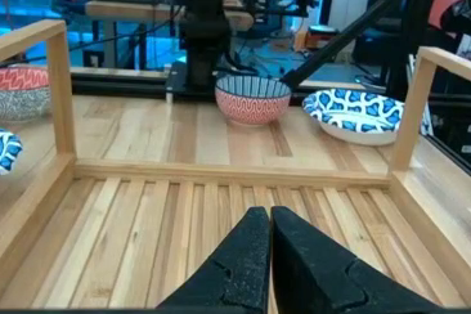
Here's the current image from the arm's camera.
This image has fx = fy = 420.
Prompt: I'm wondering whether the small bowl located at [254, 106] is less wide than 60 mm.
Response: no

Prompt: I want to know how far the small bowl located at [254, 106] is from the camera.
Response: approx. 613 mm

